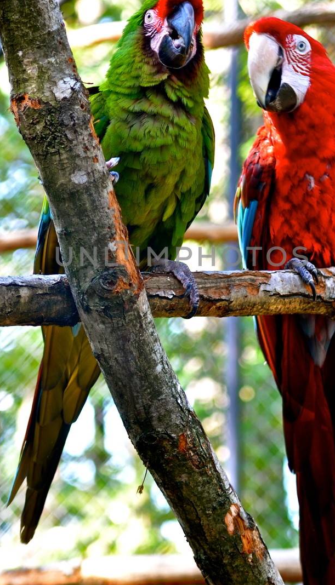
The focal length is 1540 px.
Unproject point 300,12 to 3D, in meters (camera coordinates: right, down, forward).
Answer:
(0.54, -1.14, 6.22)

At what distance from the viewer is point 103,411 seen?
738 centimetres

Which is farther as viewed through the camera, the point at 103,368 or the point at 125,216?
the point at 125,216

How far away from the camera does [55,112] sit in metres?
2.41

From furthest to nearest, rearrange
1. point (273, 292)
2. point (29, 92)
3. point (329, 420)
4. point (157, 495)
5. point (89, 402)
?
point (157, 495), point (89, 402), point (329, 420), point (273, 292), point (29, 92)

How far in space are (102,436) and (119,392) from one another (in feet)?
17.1

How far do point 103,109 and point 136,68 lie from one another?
14cm

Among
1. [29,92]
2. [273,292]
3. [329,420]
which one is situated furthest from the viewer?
[329,420]

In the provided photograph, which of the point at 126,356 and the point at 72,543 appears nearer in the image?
the point at 126,356

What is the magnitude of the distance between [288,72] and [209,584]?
5.75 ft

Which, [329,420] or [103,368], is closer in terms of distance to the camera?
[103,368]

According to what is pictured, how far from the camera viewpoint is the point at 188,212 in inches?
165

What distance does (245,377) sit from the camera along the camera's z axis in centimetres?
797

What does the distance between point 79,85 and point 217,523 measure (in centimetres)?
84

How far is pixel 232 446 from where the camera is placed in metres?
5.77

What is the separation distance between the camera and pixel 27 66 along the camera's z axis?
2.36 m

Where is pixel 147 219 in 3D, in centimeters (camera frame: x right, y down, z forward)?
(-5, -19, 400)

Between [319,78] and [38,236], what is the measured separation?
90cm

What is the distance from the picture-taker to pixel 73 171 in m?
2.50

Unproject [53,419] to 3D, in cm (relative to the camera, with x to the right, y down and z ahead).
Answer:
(-28, 32, 386)

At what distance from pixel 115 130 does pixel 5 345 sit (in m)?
3.26

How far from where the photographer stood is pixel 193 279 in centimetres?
332

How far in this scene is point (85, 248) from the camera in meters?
2.58
